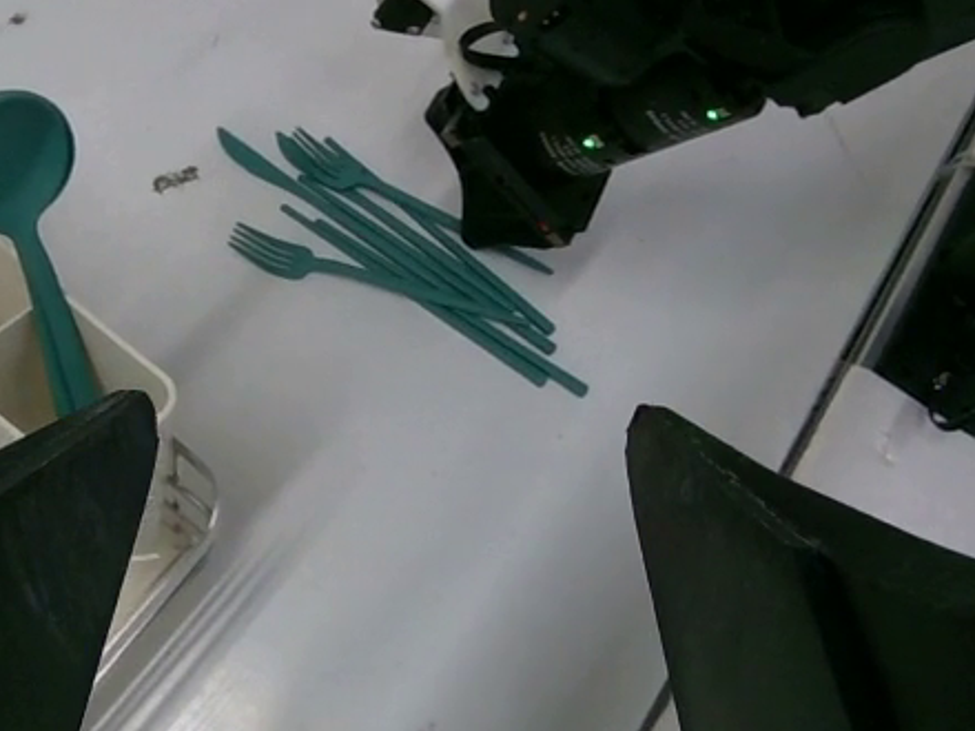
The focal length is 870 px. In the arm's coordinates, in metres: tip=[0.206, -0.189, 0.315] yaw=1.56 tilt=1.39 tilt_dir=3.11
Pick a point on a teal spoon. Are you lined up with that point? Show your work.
Teal spoon: at (9, 149)
Going straight down, the gripper lands at: (332, 660)
Error right in the picture ≈ -0.115 m
Error up in the picture ≈ 0.118 m
Picture right, in the arm's axes = (cos(yaw), sin(yaw)) = (cos(1.56), sin(1.56)) = (0.011, 1.000)
Picture up, in the arm's axes = (-sin(yaw), cos(yaw)) = (-1.000, 0.011)
Move = error right × picture right + error up × picture up = -0.115 × (0.011, 1.000) + 0.118 × (-1.000, 0.011) = (-0.119, -0.114) m
New position = tip + move = (0.206, -0.189) + (-0.119, -0.114) = (0.087, -0.303) m
Distance to move = √((-0.119)² + (-0.114)²) = 0.165 m
Lined up (within 0.02 m)? 0.165 ≥ 0.02, so no
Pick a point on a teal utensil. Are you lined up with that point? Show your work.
Teal utensil: at (275, 255)
Going straight down, the gripper lands at: (332, 660)
Error right in the picture ≈ -0.047 m
Error up in the picture ≈ 0.221 m
Picture right, in the arm's axes = (cos(yaw), sin(yaw)) = (cos(1.56), sin(1.56)) = (0.011, 1.000)
Picture up, in the arm's axes = (-sin(yaw), cos(yaw)) = (-1.000, 0.011)
Move = error right × picture right + error up × picture up = -0.047 × (0.011, 1.000) + 0.221 × (-1.000, 0.011) = (-0.222, -0.045) m
New position = tip + move = (0.206, -0.189) + (-0.222, -0.045) = (-0.016, -0.234) m
Distance to move = √((-0.222)² + (-0.045)²) = 0.227 m
Lined up (within 0.02 m)? 0.227 ≥ 0.02, so no
